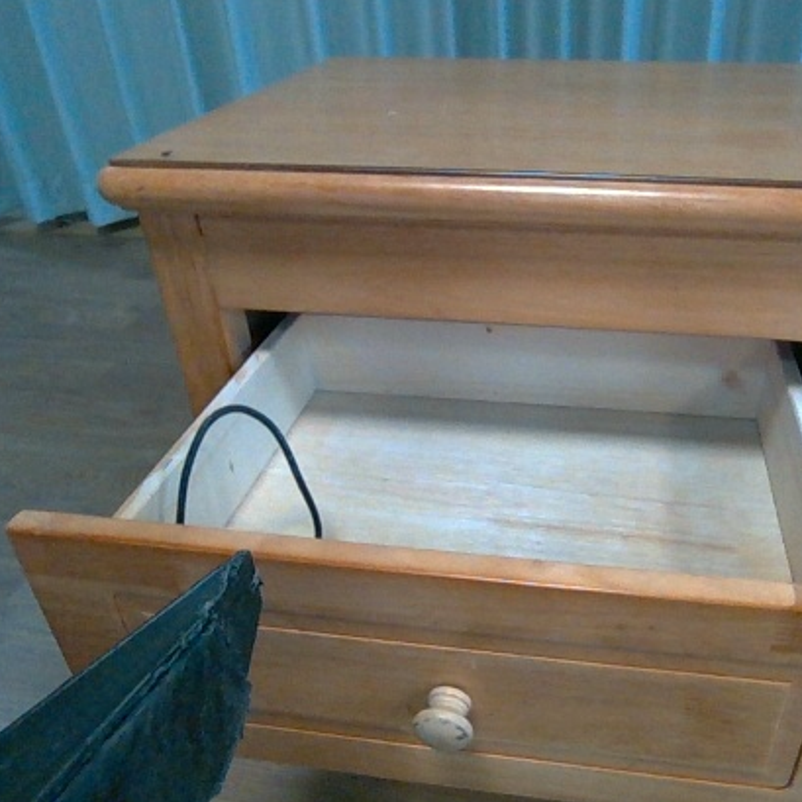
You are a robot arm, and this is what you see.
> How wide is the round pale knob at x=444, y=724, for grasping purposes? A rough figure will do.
2cm
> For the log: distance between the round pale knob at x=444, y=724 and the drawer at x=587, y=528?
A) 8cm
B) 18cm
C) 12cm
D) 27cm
B
